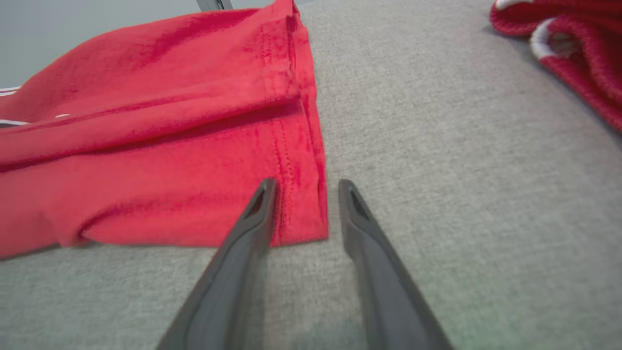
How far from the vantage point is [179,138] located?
12.1 cm

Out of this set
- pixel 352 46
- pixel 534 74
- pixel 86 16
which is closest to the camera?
pixel 534 74

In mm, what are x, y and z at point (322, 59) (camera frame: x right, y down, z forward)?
(9, -75, 158)

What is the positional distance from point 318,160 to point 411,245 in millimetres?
51

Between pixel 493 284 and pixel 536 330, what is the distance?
0.01 meters

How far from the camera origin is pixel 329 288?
0.252ft

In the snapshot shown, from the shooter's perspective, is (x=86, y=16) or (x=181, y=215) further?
(x=86, y=16)

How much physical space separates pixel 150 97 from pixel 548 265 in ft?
0.61

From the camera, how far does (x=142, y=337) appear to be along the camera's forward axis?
0.08 m

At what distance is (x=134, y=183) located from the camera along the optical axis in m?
0.11

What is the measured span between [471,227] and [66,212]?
6.56 inches

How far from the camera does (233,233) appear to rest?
0.08 metres

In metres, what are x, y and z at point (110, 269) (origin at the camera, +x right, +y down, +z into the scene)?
(-0.082, 0.040, 0.094)

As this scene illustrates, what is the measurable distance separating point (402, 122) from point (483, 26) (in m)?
0.11

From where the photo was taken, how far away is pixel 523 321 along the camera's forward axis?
6.4 centimetres

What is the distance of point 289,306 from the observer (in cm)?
7.6

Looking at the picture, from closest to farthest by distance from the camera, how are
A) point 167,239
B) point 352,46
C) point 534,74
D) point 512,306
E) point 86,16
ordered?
point 512,306 < point 167,239 < point 534,74 < point 352,46 < point 86,16

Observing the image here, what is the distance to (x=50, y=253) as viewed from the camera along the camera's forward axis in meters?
0.10

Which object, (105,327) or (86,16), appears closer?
(105,327)

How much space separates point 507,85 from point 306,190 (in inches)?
4.48

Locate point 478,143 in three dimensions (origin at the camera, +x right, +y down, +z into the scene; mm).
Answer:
(71, -12, 98)

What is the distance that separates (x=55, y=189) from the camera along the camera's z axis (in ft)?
0.36

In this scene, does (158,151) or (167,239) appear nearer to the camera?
(167,239)
